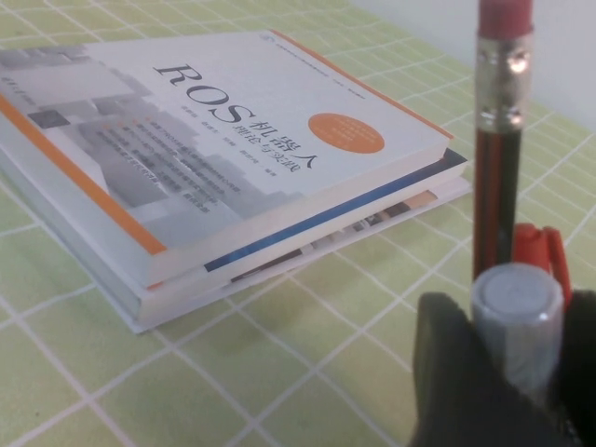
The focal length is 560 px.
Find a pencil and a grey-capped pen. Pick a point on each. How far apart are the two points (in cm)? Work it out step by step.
Pencil: at (500, 140), depth ≈ 9.1 cm
Grey-capped pen: at (519, 312), depth ≈ 9.2 cm
Gap across the image ≈ 2.8 cm
Depth gap = 9.2 - 9.1 = 0.1 cm
Distance = √(gap across the image² + depth gap²) = √(2.8² + 0.1²) = 2.8 cm
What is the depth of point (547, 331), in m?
0.09
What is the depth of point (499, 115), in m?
0.09
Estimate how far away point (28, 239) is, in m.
0.27
